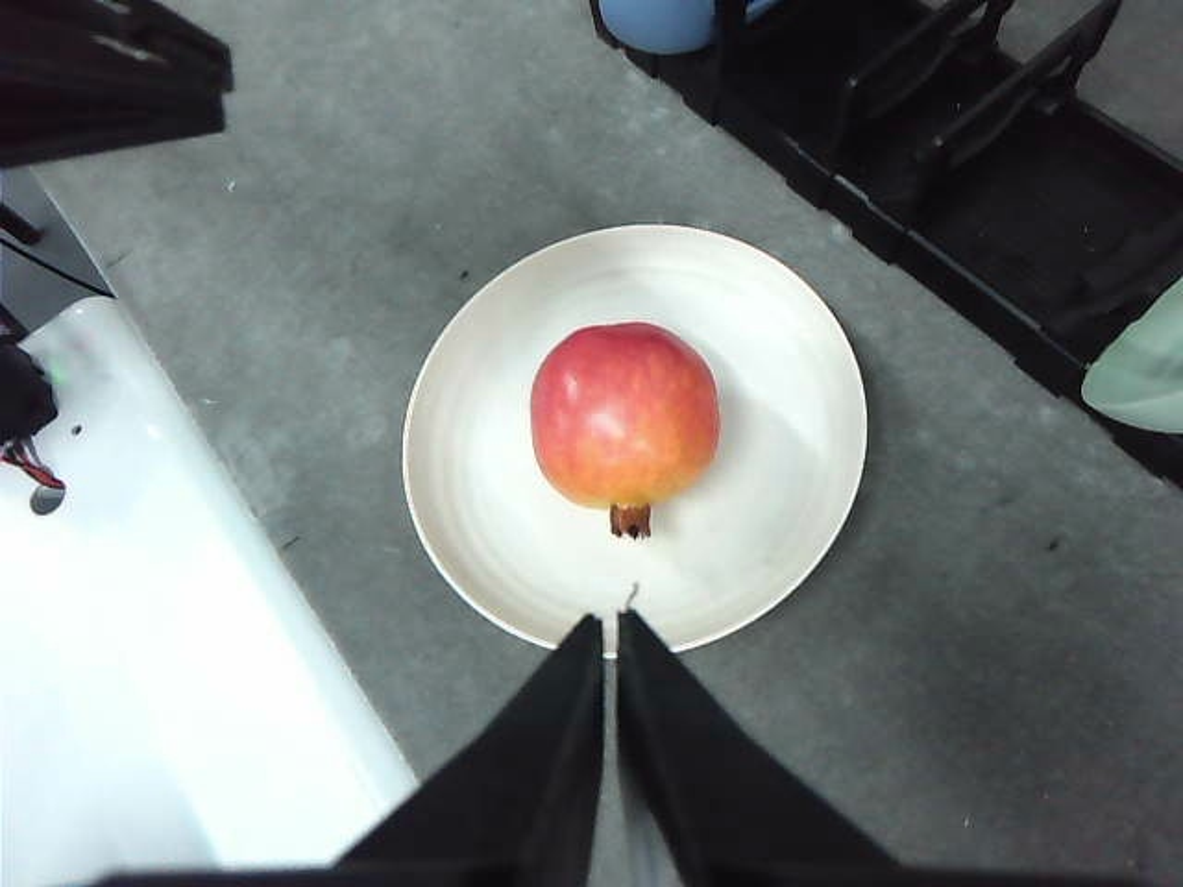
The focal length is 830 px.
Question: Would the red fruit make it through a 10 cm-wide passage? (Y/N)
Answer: Y

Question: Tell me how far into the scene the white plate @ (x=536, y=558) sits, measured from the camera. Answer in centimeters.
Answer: 36.5 cm

